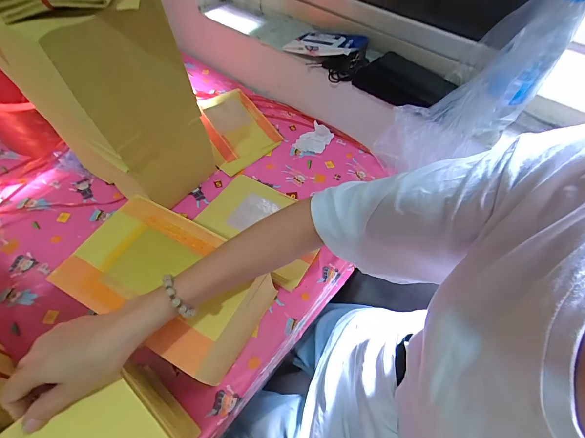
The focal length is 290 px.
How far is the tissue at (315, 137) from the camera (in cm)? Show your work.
Endpoints: (324, 125), (301, 152)
Real span ≈ 8.6 cm
Span in pixels = sqrt((324 - 301)^2 + (152 - 125)^2) = 35 px
Distance = focal length * real span / span in pixels = 290 * 8.6 / 35 = 71.3 cm
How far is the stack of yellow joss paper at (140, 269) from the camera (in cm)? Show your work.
Endpoints: (89, 235), (248, 341)
Real span ≈ 28.6 cm
Span in pixels = sqrt((248 - 89)^2 + (341 - 235)^2) = 191 px
Distance = focal length * real span / span in pixels = 290 * 28.6 / 191 = 43.4 cm
